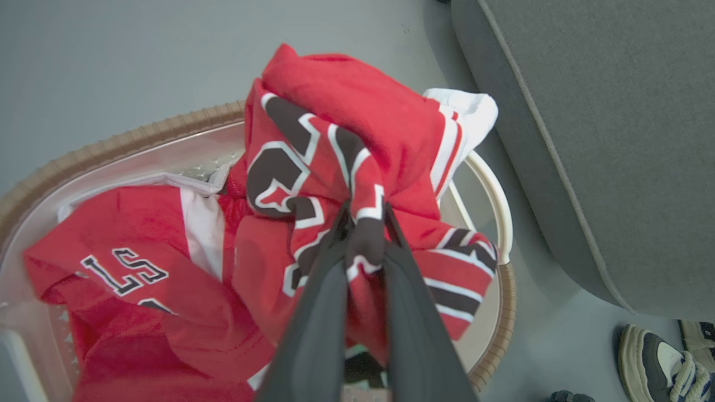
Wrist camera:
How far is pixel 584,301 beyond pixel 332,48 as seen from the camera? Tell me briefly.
Roughly 6.0 cm farther from the camera.
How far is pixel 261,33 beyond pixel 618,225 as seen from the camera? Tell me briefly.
Roughly 4.9 cm farther from the camera.
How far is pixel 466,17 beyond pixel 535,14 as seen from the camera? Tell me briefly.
Roughly 7.9 cm farther from the camera.
